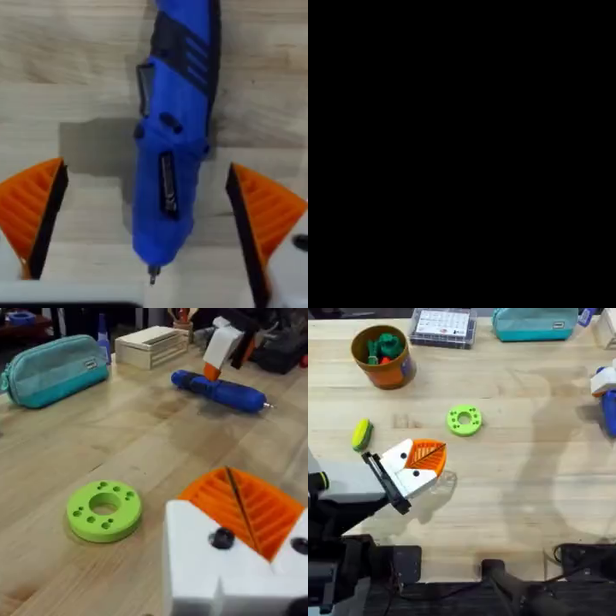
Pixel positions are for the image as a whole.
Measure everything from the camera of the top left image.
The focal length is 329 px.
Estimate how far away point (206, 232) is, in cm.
28.8
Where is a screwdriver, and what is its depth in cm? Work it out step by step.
Location: (172, 154)
Edges: (135, 139), (208, 143)
Span in pixels = sqrt((208 - 135)^2 + (143 - 139)^2) = 73 px
Actual span ≈ 5.2 cm
Depth = focal length * actual span / span in pixels = 329 * 5.2 / 73 = 23.4 cm
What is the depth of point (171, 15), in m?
0.211
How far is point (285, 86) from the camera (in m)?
0.256
